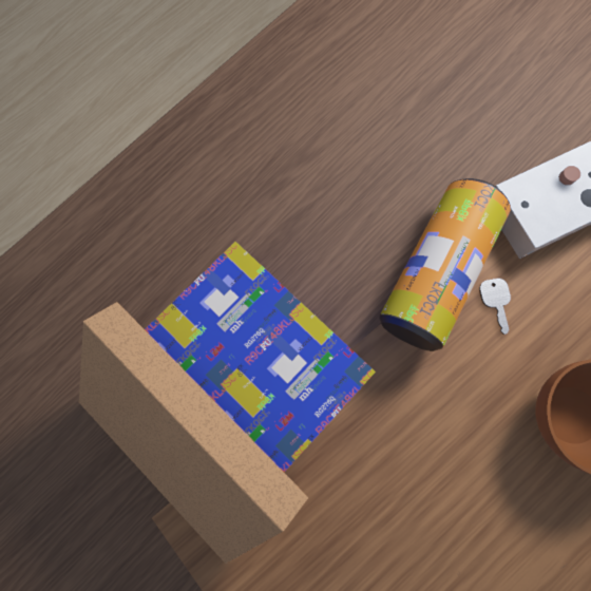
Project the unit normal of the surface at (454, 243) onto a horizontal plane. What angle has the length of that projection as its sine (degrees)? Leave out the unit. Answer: 10
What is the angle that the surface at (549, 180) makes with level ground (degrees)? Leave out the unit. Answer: 0
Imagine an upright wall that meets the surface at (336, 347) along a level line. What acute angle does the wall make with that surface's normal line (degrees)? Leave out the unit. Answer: 0
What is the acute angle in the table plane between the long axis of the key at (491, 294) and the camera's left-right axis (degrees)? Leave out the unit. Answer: 81
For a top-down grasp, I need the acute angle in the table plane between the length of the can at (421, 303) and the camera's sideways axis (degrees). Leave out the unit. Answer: 61
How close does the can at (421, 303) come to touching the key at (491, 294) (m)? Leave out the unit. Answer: 0.017
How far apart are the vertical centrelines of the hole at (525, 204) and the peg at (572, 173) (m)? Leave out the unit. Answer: 0.044
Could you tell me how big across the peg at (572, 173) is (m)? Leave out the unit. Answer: 0.014
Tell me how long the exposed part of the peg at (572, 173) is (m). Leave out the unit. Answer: 0.008
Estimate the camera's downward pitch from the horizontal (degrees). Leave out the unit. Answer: 77
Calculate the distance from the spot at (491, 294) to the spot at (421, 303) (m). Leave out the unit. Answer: 0.088
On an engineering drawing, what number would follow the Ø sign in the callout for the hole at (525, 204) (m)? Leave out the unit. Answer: 0.007
